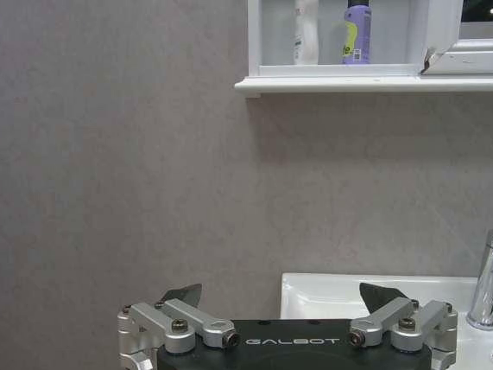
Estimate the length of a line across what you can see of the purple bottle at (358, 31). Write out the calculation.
Actual span ≈ 3.7 cm
Edges: (347, 31), (370, 32)
Span in the image = sqrt((370 - 347)^2 + (32 - 31)^2) = 23 px
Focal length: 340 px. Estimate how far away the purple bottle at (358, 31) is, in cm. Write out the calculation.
Depth = focal length * actual span / span in the image = 340 * 3.7 / 23 = 54.7 cm
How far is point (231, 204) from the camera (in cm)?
72.3
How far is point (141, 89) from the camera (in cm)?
68.1
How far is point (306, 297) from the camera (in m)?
0.705
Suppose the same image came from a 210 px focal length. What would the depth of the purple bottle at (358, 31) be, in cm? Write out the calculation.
Depth = focal length * actual span / span in the image = 210 * 3.7 / 23 = 33.8 cm
